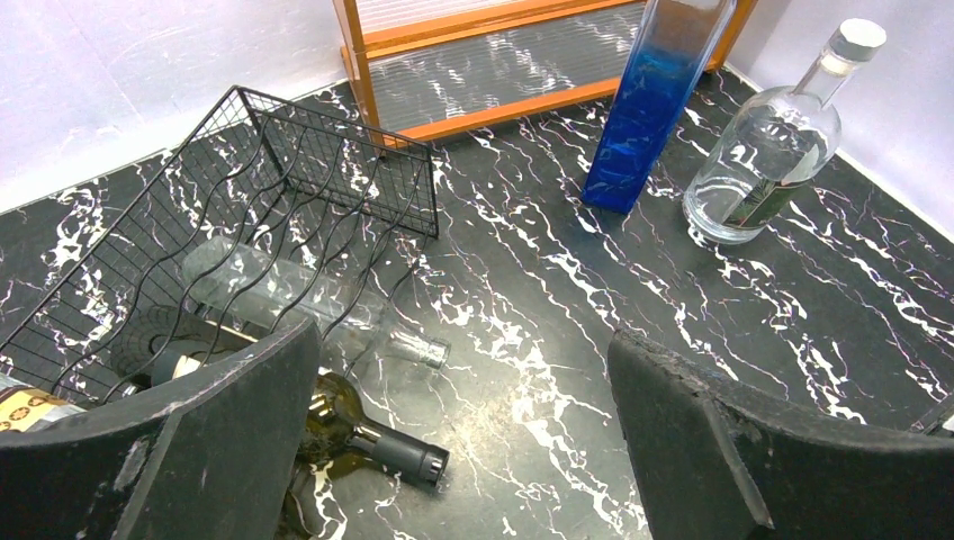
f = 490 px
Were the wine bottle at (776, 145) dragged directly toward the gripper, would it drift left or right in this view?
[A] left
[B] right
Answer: A
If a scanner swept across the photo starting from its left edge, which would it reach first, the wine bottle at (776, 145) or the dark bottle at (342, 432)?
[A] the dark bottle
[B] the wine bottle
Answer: A
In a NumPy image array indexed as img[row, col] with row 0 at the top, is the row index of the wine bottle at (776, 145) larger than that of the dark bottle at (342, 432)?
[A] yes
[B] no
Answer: B
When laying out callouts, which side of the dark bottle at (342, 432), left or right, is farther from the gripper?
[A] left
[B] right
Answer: A
